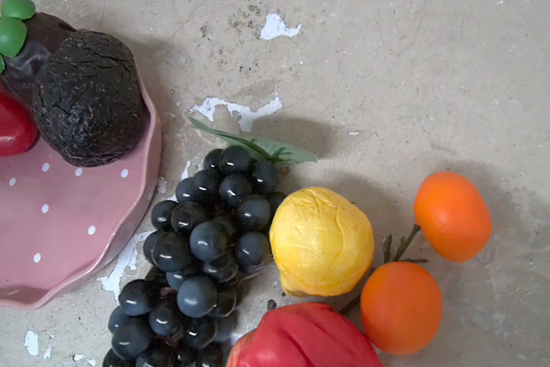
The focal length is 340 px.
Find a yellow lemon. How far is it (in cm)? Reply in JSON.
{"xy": [320, 241], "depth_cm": 15.9}
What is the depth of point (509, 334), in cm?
18.0
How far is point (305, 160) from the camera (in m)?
0.210
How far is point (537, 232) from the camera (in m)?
0.187
